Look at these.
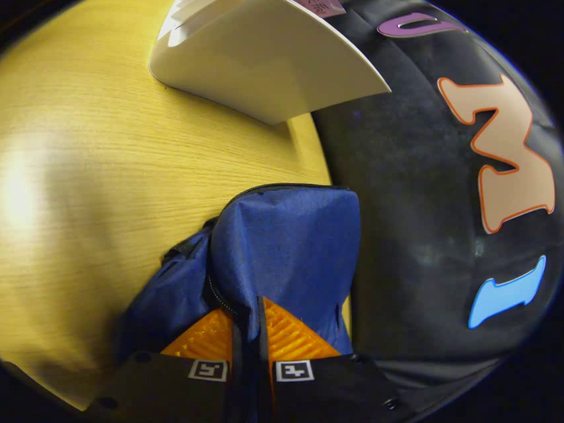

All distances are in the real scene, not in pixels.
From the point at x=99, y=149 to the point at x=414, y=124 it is 547 mm.
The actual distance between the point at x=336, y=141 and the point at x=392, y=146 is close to 152 mm.
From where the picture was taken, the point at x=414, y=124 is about 378 mm away.
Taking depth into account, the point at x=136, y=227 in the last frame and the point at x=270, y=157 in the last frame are 231 mm apart.
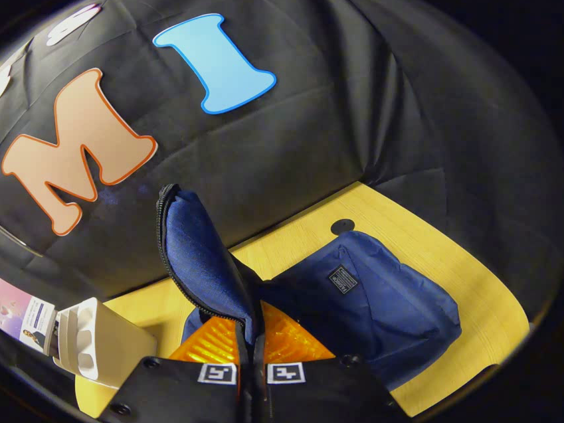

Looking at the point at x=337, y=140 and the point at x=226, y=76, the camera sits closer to the point at x=226, y=76.
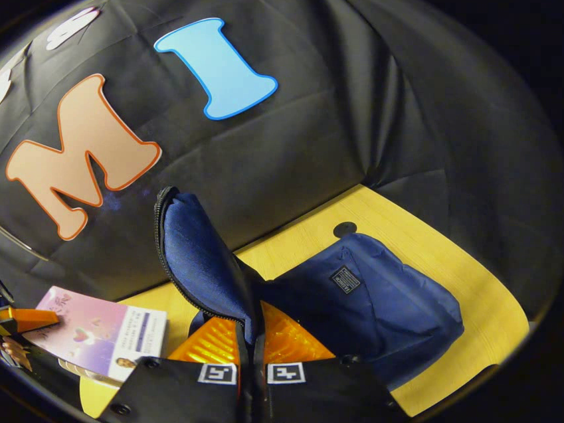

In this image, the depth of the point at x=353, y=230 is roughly 459 mm.
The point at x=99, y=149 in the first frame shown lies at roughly 110 mm from the camera.
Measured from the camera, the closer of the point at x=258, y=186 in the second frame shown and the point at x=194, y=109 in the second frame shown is the point at x=194, y=109 in the second frame shown.
